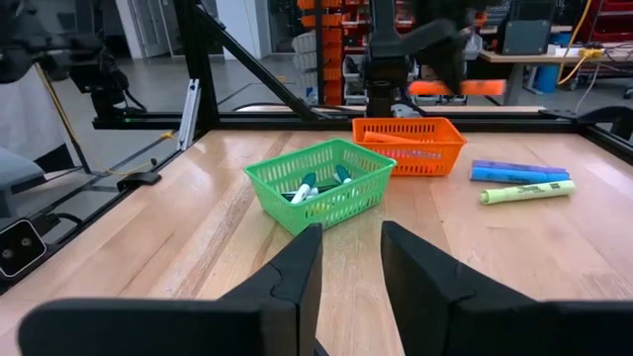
Query: Tell me the distance from the viewpoint to the spot at pixel (289, 29). Answer in a sentence.
Result: From where the picture was taken, the spot at pixel (289, 29) is about 499.2 cm away.
Query: Is the spot at pixel (239, 227) more distant from the camera than 60 cm? Write 1 for yes and 0 for no.
Result: 0
Query: how much behind the spot at pixel (376, 299) is the spot at pixel (54, 130)
Answer in a sentence.
Result: The depth gap between the spot at pixel (376, 299) and the farther spot at pixel (54, 130) is 193.4 cm.
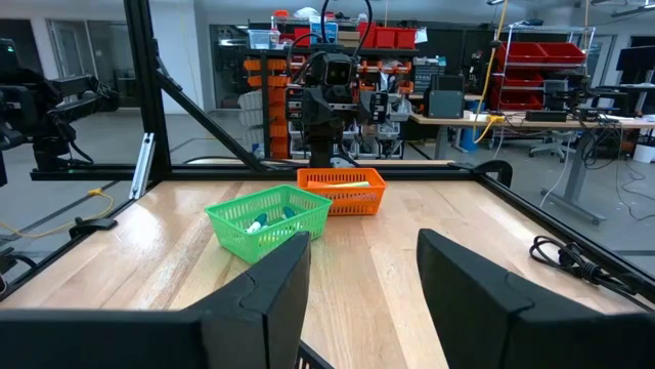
Query: Tell me the distance from the viewpoint to the spot at pixel (529, 189). Answer in a sentence.
Result: From where the picture was taken, the spot at pixel (529, 189) is about 322.6 cm away.
Query: Is the spot at pixel (619, 170) more distant from the camera than 700 cm? Write 1 for yes and 0 for no.
Result: 0
Query: how much behind the spot at pixel (180, 278) is the spot at pixel (180, 105)
Answer in a sentence.
Result: The depth gap between the spot at pixel (180, 278) and the farther spot at pixel (180, 105) is 28.0 cm.
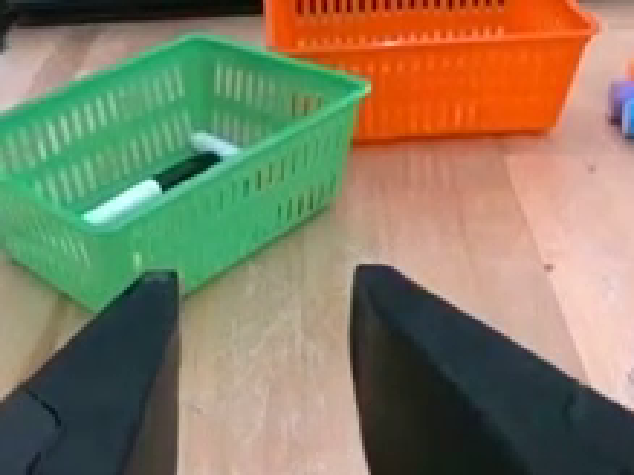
Query: Tell me the distance from the viewpoint to the spot at pixel (314, 328). Answer in a sentence.
Result: From where the picture was taken, the spot at pixel (314, 328) is about 35.3 cm away.
Query: Is the spot at pixel (421, 340) more distant from the camera than 20 cm? Write 1 for yes and 0 for no.
Result: 0
Query: how much behind the spot at pixel (528, 464) is the spot at pixel (209, 360)
Answer in a sentence.
Result: The depth gap between the spot at pixel (528, 464) and the farther spot at pixel (209, 360) is 26.9 cm.
